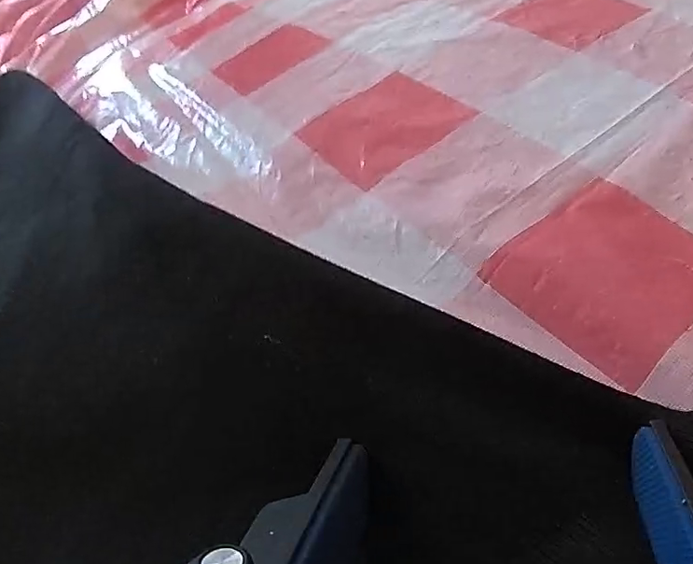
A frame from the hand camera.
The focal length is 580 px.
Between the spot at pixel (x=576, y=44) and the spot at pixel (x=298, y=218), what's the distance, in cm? 13.7
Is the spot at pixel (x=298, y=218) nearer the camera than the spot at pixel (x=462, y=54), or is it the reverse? spot at pixel (x=298, y=218)
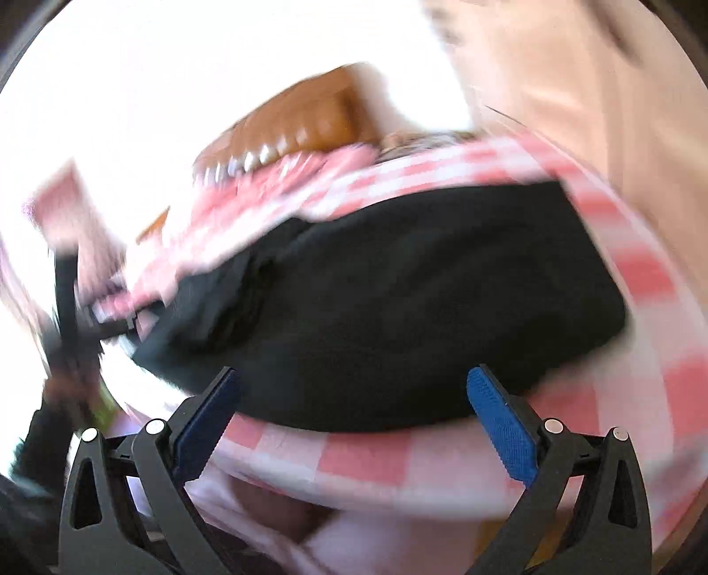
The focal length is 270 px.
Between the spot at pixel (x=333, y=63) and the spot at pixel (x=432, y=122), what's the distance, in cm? 76.7
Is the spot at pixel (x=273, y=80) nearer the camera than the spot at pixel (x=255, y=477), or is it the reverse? spot at pixel (x=255, y=477)
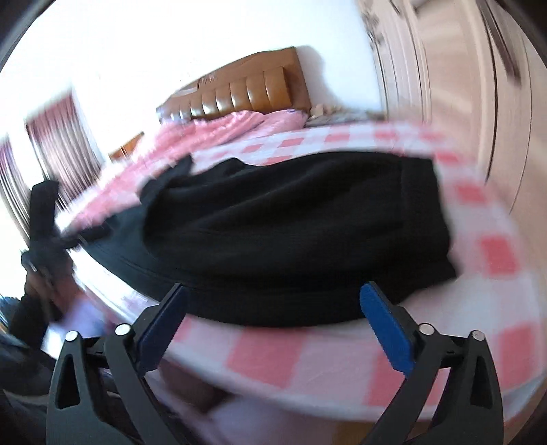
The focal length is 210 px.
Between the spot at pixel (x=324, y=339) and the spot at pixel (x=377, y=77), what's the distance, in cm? 180.1
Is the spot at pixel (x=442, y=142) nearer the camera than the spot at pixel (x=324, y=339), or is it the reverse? spot at pixel (x=324, y=339)
